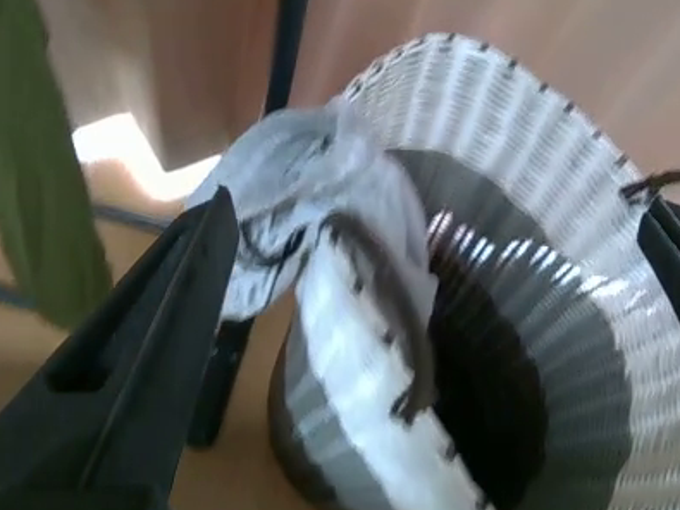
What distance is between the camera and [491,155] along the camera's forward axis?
63.4 centimetres

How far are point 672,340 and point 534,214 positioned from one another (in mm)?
206

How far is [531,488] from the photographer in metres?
0.630

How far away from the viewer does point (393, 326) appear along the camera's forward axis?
1.111 ft

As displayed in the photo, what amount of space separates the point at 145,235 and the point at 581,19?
644mm

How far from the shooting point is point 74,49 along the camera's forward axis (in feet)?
2.470

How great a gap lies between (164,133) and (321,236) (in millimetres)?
580

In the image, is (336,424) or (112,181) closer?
(336,424)

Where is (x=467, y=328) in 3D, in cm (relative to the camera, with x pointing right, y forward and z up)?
(18.0, 77.9, -10.4)

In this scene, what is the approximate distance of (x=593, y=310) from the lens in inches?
23.56

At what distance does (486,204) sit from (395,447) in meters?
0.385

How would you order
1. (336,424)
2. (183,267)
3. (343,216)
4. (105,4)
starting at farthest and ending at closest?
(105,4)
(336,424)
(343,216)
(183,267)

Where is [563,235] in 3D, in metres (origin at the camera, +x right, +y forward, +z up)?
(0.250, 0.604, 0.021)

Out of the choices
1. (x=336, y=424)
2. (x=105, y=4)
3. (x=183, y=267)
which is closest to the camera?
(x=183, y=267)

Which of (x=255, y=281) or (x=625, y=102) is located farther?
(x=625, y=102)

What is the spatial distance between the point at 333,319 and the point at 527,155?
327 millimetres

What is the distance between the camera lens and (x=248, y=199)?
14.64 inches

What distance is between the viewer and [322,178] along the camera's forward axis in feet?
1.086

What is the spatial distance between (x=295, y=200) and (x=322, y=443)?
288 mm

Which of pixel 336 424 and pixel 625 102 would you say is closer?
pixel 336 424

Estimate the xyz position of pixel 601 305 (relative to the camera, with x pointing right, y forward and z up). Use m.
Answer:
(0.284, 0.584, -0.056)

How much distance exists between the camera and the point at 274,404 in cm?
69.5

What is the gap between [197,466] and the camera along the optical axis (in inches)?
28.37
